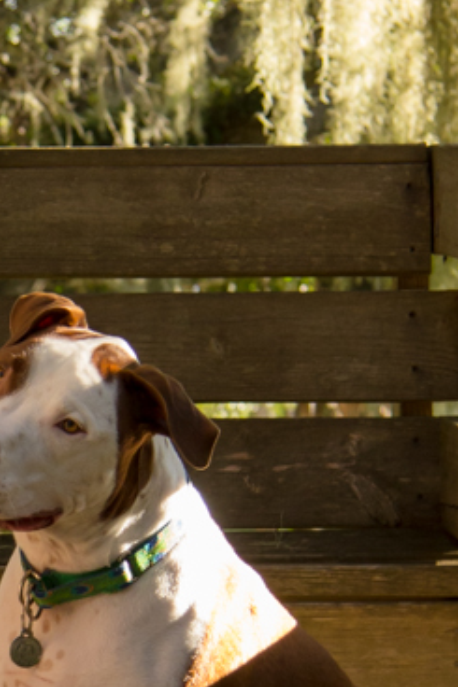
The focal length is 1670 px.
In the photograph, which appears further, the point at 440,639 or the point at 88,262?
the point at 88,262

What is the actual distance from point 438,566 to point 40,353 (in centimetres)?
124

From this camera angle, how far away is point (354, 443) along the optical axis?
3674 millimetres

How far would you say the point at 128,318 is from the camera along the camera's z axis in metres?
3.64

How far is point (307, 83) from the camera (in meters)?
8.76

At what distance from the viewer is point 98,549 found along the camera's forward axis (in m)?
2.23

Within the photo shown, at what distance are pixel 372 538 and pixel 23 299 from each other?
4.54 ft

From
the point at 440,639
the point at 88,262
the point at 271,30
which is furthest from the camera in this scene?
the point at 271,30

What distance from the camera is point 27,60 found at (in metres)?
7.87

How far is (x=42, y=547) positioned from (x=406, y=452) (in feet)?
5.21

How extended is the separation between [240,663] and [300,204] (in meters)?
1.58

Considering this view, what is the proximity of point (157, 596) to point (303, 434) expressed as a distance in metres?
1.45

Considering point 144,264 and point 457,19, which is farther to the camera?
point 457,19

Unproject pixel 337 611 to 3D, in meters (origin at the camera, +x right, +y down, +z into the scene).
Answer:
(0.20, 0.50, 3.12)

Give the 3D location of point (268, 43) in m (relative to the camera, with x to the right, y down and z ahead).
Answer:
(0.15, -1.20, 6.82)

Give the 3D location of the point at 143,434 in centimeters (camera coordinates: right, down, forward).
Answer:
(-11, 12, 218)

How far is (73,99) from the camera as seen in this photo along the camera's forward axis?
8.71 metres

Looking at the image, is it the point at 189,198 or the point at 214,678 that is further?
the point at 189,198

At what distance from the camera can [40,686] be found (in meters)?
2.24

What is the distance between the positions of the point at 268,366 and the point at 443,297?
418 mm

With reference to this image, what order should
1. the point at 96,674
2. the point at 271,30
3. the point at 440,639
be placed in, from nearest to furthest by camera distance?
the point at 96,674 → the point at 440,639 → the point at 271,30

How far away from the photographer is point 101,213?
3.69 metres

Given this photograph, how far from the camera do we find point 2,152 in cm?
364
